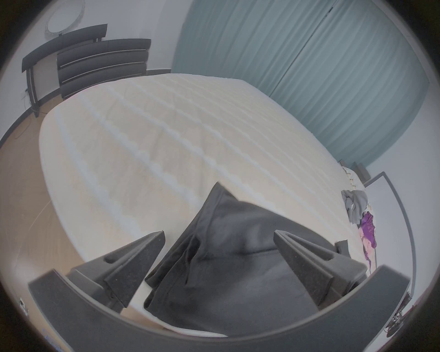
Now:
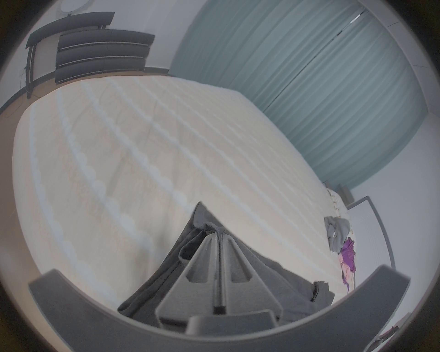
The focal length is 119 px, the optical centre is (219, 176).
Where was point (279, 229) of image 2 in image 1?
[297, 192]
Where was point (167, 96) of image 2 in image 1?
[181, 88]
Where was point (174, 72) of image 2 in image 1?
[177, 70]
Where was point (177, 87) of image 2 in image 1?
[187, 80]
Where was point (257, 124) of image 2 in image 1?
[265, 107]
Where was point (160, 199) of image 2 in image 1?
[194, 161]
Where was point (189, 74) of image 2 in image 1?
[191, 70]
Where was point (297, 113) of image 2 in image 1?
[303, 94]
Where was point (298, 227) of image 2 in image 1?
[316, 194]
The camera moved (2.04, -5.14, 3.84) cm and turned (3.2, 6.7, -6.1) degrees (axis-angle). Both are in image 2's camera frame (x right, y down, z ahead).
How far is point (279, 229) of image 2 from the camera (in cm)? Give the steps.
Match in image 1: (297, 192)
Lens distortion: too large to triangulate
Depth by eye ≈ 25.9 cm
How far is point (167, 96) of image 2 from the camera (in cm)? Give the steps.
Match in image 1: (181, 88)
Lens distortion: too large to triangulate
Depth by eye ≈ 30.1 cm
